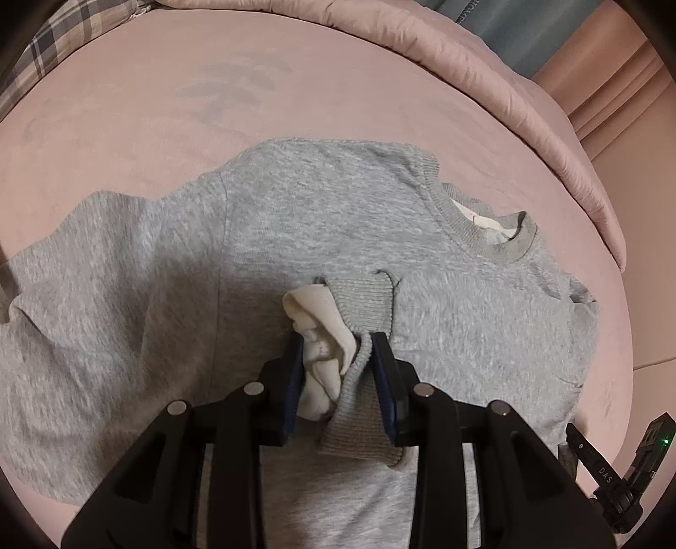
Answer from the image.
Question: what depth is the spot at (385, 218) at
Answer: 153 millimeters.

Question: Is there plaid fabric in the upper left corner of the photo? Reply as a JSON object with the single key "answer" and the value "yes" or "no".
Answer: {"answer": "yes"}

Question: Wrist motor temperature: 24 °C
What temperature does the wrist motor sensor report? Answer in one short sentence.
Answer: The wrist motor is at 24 °C.

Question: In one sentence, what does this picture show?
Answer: A black two-jawed gripper is holding a ribbed part of a gray sweatshirt that is spread out on pink bedding.

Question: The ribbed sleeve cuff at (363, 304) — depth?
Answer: 118 millimeters.

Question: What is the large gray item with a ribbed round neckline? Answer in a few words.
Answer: A gray sweatshirt

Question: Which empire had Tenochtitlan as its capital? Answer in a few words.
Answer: The Aztec Empire

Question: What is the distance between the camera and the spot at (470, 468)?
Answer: 111 millimeters.

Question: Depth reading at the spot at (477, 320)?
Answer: 151 millimeters.

